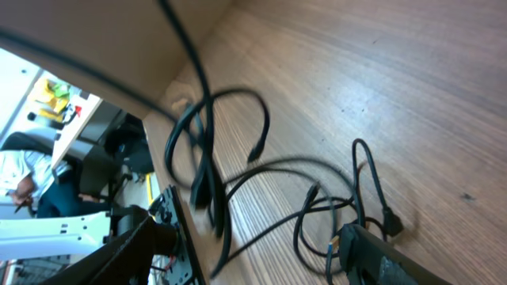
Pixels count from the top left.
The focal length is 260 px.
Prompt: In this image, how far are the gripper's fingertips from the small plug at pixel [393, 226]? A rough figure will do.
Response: 30 cm

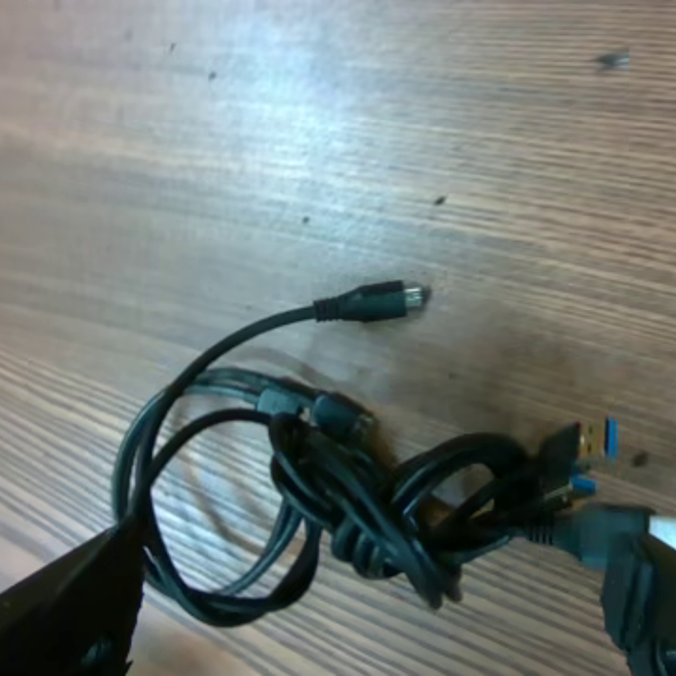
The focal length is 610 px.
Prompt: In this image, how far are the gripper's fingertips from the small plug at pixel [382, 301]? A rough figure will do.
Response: 17 cm

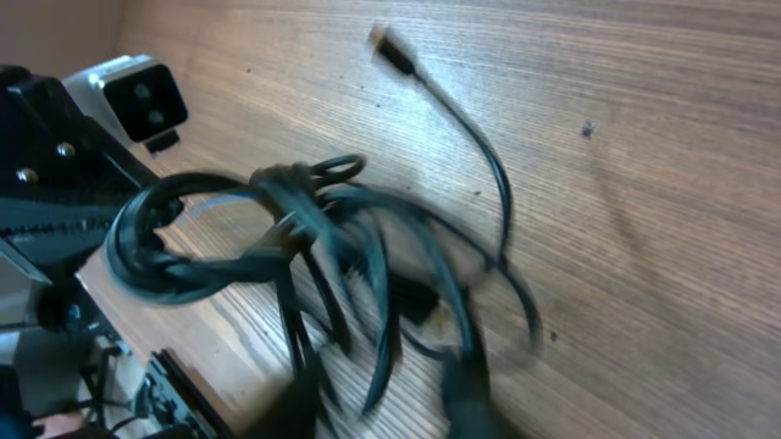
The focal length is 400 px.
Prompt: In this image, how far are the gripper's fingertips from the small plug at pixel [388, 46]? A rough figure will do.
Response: 33 cm

